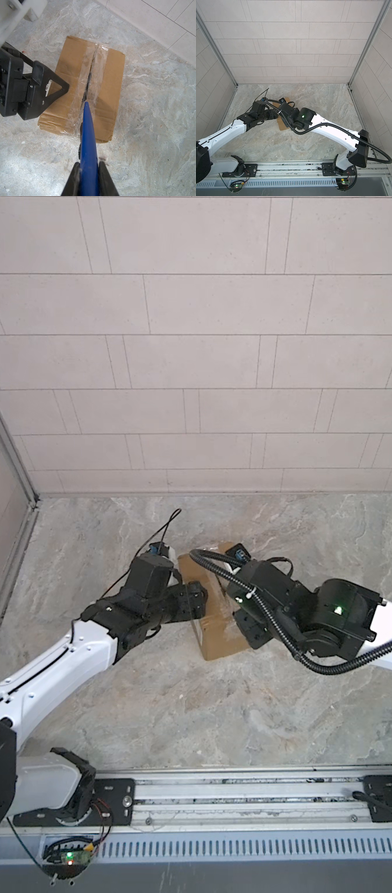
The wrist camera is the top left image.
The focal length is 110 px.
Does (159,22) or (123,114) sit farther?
(159,22)

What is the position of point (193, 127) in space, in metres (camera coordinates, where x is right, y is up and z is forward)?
(0.345, -0.102, 0.433)

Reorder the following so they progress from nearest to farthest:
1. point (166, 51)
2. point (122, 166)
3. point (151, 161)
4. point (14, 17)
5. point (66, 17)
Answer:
point (14, 17), point (122, 166), point (151, 161), point (66, 17), point (166, 51)

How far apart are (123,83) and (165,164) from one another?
0.931 ft

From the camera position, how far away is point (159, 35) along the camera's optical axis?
52.1 cm

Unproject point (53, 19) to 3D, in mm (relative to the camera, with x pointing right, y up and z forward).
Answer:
(-174, 278, 426)

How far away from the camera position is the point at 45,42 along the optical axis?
0.389m

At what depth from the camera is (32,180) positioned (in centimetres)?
26.2

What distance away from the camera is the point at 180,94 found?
1.524ft

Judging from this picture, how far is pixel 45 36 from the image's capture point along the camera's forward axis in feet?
1.305

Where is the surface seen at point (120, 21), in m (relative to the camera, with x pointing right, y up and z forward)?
(0.093, 0.306, 0.508)

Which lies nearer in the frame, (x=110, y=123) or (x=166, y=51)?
(x=110, y=123)

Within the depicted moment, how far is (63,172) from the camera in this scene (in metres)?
0.285

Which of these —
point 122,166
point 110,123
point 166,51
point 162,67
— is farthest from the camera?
point 166,51

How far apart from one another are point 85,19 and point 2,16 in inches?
16.50

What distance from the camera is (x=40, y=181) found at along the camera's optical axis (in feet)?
0.872

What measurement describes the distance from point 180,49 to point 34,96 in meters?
0.614

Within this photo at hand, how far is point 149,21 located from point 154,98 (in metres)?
0.305

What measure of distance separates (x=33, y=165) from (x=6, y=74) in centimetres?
26.7

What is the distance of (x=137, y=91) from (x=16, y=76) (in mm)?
385

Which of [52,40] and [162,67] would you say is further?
[162,67]

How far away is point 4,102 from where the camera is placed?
11.5cm

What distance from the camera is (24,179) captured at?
258 mm
